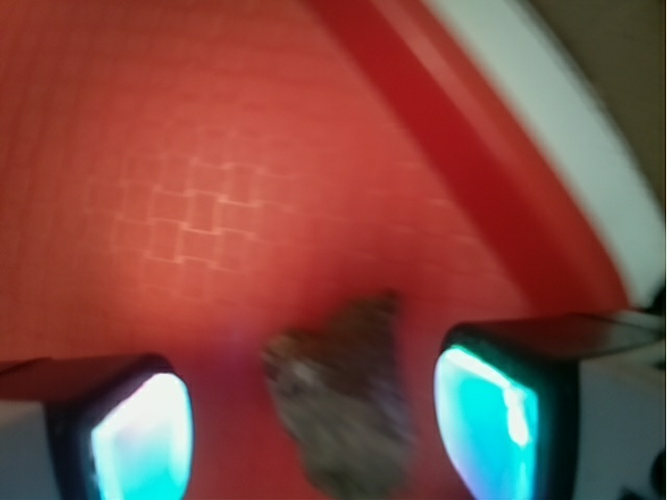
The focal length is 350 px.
1. What's the 3D distance the rock seen at [342, 397] to point [396, 165] in inches?
2.3 in
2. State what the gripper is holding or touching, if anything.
The gripper doesn't appear to be holding anything; its fingers are open.
3. How far is point [439, 150] from where the picture was taken in inches?
3.3 in
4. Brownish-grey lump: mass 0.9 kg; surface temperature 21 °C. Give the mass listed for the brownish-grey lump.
0.9 kg
5. Identify the one closer to the camera: point [242, 76] or the rock seen at [342, 397].
the rock seen at [342, 397]
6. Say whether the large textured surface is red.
Yes, it's red.
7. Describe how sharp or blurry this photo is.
The photo is blurry, with most edges looking soft.
